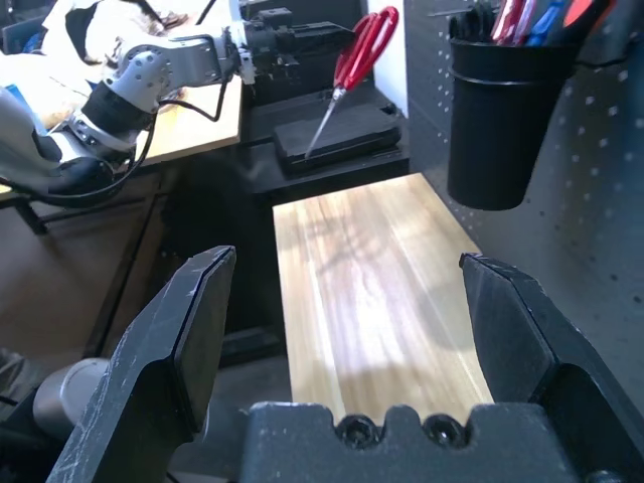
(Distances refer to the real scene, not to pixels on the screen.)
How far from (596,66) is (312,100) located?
1289 mm

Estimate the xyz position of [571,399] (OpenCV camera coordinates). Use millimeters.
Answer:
(51, 31, 77)

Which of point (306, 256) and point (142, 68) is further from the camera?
point (306, 256)

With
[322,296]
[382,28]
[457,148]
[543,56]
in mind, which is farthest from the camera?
[322,296]

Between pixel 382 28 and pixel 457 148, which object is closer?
pixel 457 148

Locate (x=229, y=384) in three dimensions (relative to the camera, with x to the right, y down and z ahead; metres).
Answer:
(-0.252, 0.421, 1.180)

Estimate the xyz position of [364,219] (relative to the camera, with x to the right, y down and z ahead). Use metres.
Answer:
(0.086, -0.041, 0.681)

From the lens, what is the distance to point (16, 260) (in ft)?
6.030

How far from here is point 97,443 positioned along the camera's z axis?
0.062 metres

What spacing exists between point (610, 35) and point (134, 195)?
7.030 feet

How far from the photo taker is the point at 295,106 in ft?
4.810

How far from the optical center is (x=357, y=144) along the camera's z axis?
1070mm

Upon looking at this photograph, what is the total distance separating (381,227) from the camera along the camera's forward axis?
65.4 cm

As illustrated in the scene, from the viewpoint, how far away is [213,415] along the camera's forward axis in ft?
1.636

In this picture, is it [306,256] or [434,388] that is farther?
[306,256]

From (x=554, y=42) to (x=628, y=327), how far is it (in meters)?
0.229

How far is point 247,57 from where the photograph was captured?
15.83 inches

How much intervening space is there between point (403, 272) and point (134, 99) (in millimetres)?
394

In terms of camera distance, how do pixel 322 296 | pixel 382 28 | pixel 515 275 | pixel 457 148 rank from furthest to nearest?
pixel 322 296 > pixel 382 28 > pixel 457 148 > pixel 515 275

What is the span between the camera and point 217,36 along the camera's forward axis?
0.392 m

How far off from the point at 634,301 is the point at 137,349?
36.2cm

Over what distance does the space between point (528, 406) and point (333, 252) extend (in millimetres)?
561

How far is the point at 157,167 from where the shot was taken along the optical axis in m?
0.791
